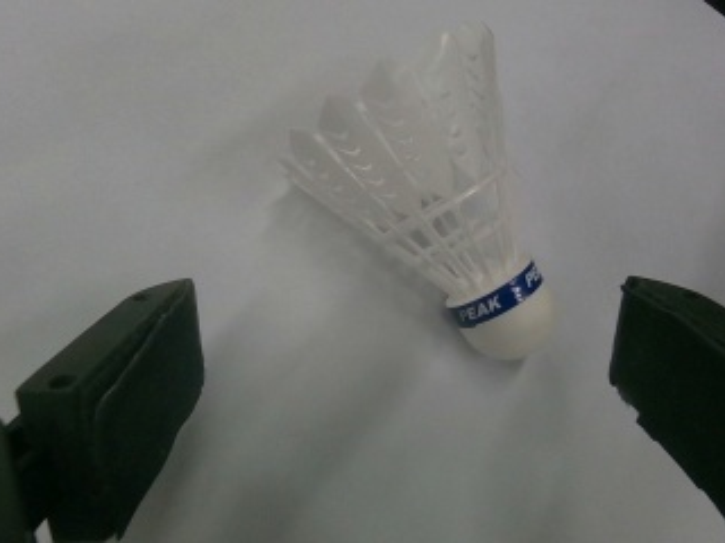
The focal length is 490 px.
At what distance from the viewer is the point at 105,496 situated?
64 mm

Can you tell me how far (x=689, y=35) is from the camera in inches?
9.95

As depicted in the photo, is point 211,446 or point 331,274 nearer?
point 211,446

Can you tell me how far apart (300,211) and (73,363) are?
0.278 feet

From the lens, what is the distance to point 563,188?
0.589 feet

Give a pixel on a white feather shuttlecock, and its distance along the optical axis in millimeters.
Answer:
[445,216], 116 millimeters

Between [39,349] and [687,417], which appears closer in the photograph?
[687,417]

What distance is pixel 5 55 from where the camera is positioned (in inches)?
5.25

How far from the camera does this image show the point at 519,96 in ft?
0.634

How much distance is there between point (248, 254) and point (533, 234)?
9.5cm

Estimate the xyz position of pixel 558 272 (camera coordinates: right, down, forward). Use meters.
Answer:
(0.065, 0.000, 0.163)

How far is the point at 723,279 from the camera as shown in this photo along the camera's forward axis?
0.611 ft

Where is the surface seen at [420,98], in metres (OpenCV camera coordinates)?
(0.012, -0.036, 0.103)

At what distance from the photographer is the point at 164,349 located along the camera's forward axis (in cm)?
7.9

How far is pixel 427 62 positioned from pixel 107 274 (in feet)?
0.293

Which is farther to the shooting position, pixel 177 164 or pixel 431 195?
pixel 177 164

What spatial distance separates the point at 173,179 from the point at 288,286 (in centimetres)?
4.3

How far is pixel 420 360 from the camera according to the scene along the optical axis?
135 millimetres
